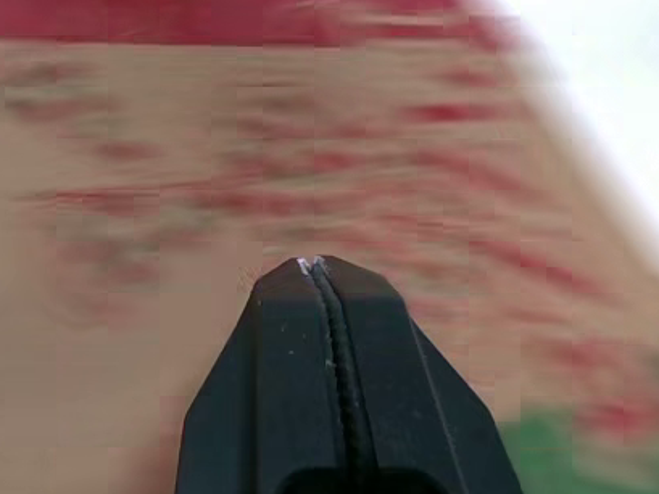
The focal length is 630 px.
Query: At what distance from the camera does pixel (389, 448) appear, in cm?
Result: roughly 6.1 cm
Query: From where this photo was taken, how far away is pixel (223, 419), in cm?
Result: roughly 6.3 cm
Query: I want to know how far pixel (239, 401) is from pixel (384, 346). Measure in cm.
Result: roughly 1.7 cm
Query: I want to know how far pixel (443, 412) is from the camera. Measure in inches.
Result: roughly 2.6 in
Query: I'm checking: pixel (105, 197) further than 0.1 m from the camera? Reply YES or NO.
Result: YES
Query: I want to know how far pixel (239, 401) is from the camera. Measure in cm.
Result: roughly 6.5 cm
